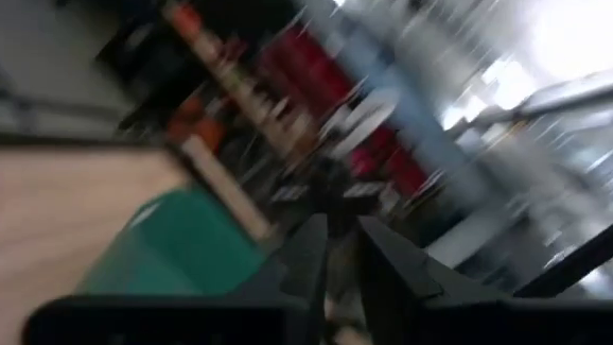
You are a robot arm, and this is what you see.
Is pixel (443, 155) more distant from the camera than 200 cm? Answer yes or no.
Yes.
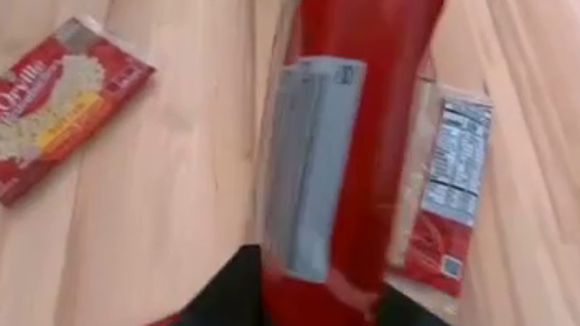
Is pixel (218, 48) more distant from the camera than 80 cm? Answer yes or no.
No.
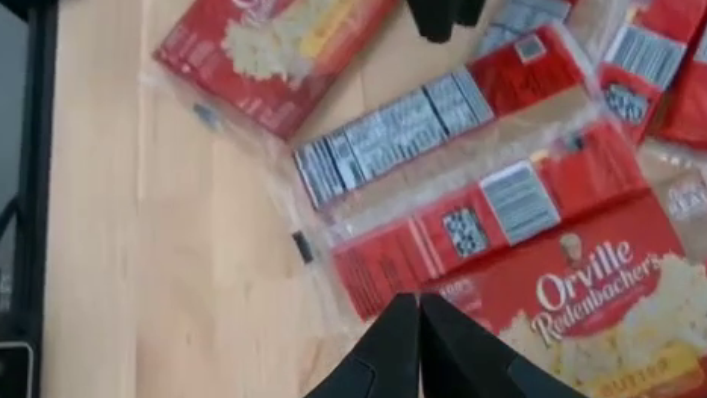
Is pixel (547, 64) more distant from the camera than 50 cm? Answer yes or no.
No.
